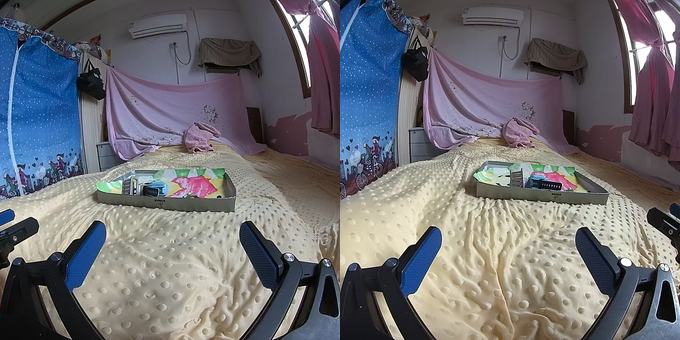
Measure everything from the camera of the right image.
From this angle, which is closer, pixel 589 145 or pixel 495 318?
pixel 495 318

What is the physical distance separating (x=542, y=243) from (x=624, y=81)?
1.604 meters

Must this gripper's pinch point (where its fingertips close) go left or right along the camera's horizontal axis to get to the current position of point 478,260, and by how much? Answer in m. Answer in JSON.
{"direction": "left", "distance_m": 0.040}

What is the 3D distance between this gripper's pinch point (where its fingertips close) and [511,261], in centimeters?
10.0

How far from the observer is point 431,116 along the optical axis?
1.404m

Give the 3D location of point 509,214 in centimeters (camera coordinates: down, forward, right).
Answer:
(8.1, 28.6, -0.2)

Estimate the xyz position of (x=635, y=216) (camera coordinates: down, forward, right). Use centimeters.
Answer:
(11.0, 30.3, 31.7)

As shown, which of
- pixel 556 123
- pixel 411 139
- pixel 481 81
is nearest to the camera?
pixel 411 139

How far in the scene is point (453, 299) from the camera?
0.124 m

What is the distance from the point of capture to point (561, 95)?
1.885 metres

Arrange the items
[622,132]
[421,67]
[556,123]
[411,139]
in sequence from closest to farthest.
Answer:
[421,67]
[622,132]
[411,139]
[556,123]

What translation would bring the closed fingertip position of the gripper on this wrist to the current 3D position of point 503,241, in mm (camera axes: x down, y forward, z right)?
(63, 97, -8)

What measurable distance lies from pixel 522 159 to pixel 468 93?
1218mm

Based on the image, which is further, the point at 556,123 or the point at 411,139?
the point at 556,123

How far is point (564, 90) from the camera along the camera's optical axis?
1.880 m

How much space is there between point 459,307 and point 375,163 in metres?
0.998

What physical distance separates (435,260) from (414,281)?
0.120 metres

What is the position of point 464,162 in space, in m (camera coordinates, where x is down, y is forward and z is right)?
(-0.028, 0.593, -0.170)

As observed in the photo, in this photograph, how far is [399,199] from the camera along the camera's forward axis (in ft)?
0.660

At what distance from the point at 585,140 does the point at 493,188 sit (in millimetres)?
1789

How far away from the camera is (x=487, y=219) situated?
26.1cm

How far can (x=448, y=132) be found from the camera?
138.3 cm

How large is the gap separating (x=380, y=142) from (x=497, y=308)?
3.585 ft

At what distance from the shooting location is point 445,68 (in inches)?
60.02

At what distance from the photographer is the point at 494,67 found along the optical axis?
67.45 inches

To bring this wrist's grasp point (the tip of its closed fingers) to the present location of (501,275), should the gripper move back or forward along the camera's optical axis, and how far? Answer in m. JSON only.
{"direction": "forward", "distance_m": 0.036}
